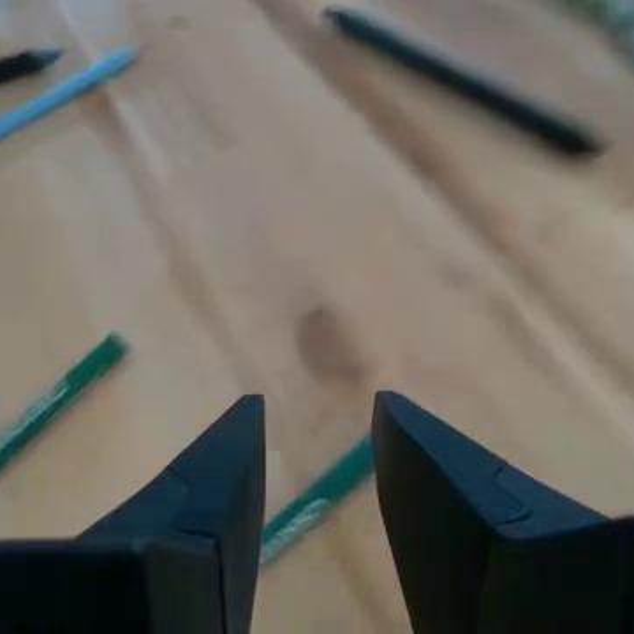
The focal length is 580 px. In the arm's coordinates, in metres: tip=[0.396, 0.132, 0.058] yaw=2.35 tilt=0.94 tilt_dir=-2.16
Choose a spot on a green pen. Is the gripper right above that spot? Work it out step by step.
Green pen: pixel (309, 508)
Going straight down, the gripper lands at: (360, 498)
Gap right in the picture ≈ -0.014 m
Gap up in the picture ≈ -0.002 m
Picture right, in the arm's axes = (cos(yaw), sin(yaw)) = (cos(2.35), sin(2.35)) = (-0.703, 0.711)
Picture up, in the arm's axes = (-sin(yaw), cos(yaw)) = (-0.711, -0.703)
Move = gap right × picture right + gap up × picture up = -0.014 × (-0.703, 0.711) + (-0.002) × (-0.711, -0.703) = (0.011, -0.009) m
Goal = tip + move = (0.396, 0.132) + (0.011, -0.009) = (0.407, 0.123) m
Length of the move = √(0.011² + (-0.009)²) = 0.014 m
Lined up (within 0.02 m)? 0.014 < 0.02, so yes
